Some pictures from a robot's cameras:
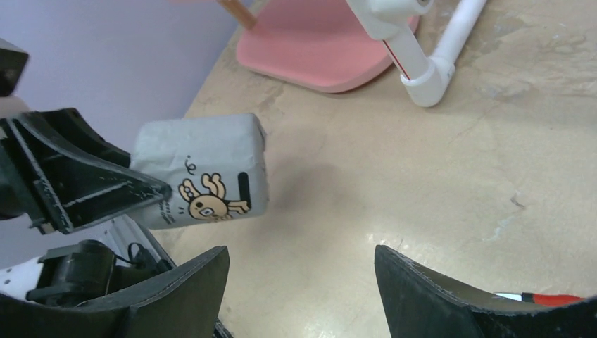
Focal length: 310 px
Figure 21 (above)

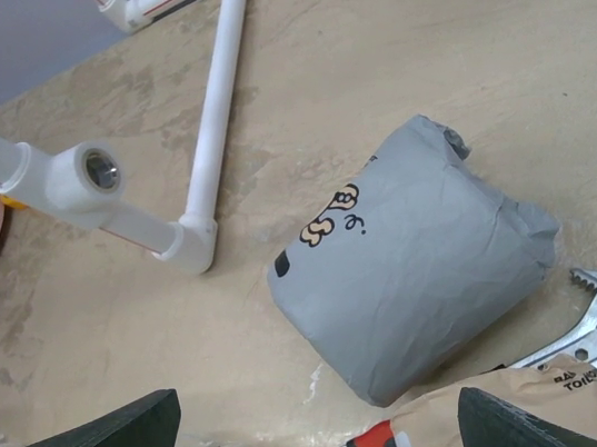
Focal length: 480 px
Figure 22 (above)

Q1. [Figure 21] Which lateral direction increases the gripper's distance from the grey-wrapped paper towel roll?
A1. right

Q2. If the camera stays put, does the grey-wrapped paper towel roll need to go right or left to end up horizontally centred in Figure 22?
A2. left

